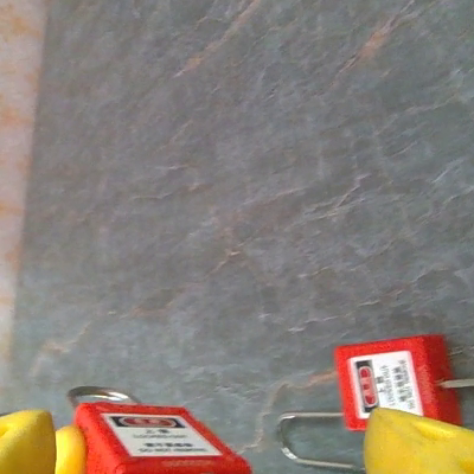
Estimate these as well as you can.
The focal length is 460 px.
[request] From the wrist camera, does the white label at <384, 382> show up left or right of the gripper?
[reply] Right
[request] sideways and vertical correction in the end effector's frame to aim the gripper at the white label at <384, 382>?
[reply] Right by 7.6 cm; down by 6.4 cm
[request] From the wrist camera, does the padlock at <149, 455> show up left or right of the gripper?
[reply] Left
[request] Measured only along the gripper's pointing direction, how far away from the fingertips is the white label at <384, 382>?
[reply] 8.7 cm
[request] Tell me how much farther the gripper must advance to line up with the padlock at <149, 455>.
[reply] 1.3 cm
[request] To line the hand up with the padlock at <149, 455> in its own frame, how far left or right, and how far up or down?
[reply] Left by 1.5 cm; down by 2.2 cm
